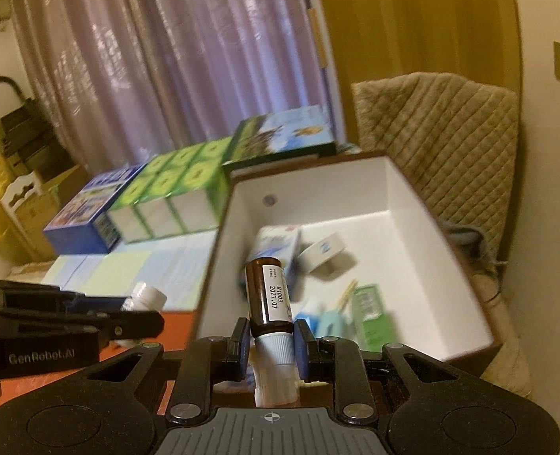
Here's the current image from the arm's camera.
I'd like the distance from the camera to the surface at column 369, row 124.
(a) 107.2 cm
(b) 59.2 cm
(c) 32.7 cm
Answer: b
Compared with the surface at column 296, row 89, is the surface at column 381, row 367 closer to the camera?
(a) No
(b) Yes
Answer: b
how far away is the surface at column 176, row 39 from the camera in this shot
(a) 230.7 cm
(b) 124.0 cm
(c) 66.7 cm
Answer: b
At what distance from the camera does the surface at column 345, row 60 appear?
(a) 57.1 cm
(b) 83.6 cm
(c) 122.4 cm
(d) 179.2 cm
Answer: a
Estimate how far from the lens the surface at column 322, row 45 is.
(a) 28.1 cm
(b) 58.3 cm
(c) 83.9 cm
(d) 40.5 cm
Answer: c
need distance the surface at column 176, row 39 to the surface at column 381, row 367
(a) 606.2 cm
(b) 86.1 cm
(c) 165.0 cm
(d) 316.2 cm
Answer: c
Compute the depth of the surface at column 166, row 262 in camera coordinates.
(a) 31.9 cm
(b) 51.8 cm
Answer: b
